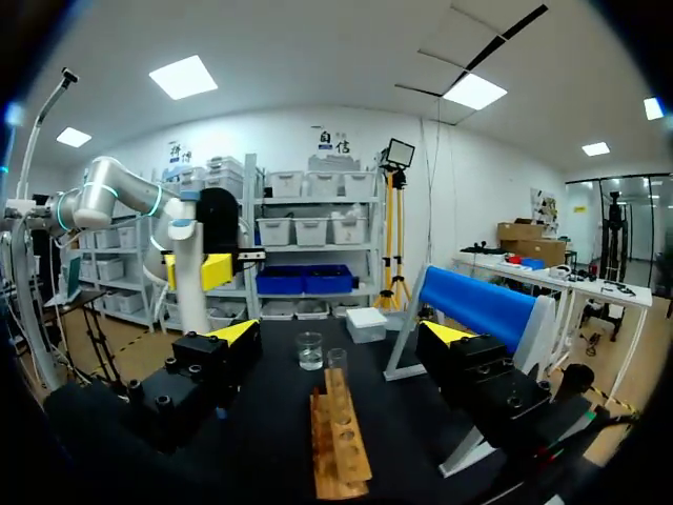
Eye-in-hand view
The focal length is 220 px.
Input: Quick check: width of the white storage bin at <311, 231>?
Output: I'd estimate 9.7 in.
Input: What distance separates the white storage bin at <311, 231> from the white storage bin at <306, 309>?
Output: About 33.8 in, straight-line.
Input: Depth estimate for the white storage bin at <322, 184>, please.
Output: Its depth is about 75.5 in.
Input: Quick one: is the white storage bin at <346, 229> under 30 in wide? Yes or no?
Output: Yes.
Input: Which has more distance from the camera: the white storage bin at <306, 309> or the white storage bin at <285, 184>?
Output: The white storage bin at <306, 309>, I'd say.
